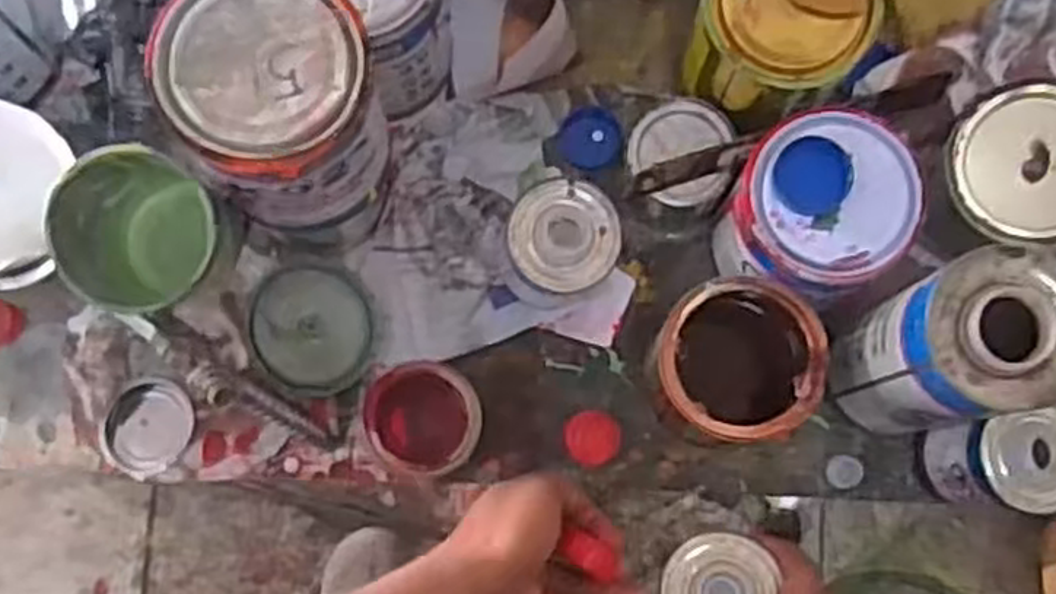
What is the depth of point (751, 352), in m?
0.611
